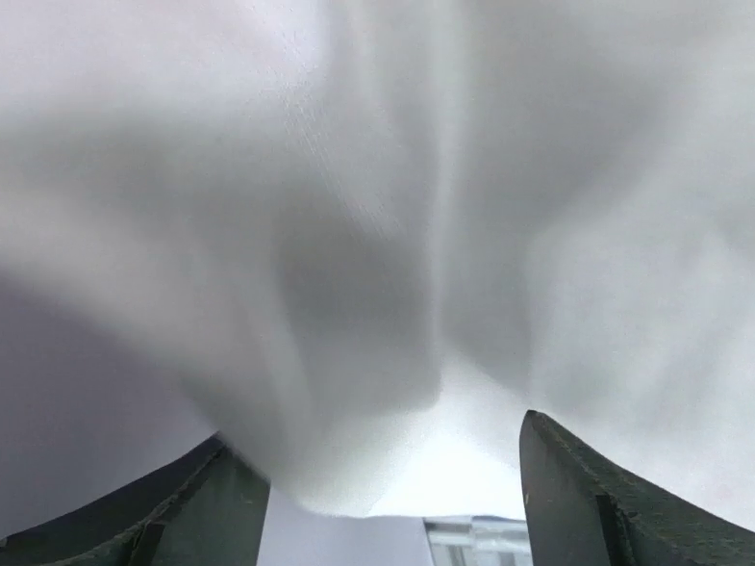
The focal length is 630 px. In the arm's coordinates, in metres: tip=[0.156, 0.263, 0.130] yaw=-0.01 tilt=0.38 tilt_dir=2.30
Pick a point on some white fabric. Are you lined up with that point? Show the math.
White fabric: pixel (352, 193)
Spot straight below the gripper: (420, 382)
Gap right in the picture ≈ -0.017 m
Gap up in the picture ≈ 0.050 m
Picture right, in the arm's axes = (cos(yaw), sin(yaw)) = (cos(-0.01), sin(-0.01)) = (1.000, -0.010)
Picture up, in the arm's axes = (-sin(yaw), cos(yaw)) = (0.010, 1.000)
Move = gap right × picture right + gap up × picture up = -0.017 × (1.000, -0.010) + 0.050 × (0.010, 1.000) = (-0.017, 0.050) m
New position = tip + move = (0.156, 0.263) + (-0.017, 0.050) = (0.139, 0.313) m
Length of the move = √((-0.017)² + 0.050²) = 0.053 m
Lined up (within 0.02 m)? 0.053 ≥ 0.02, so no
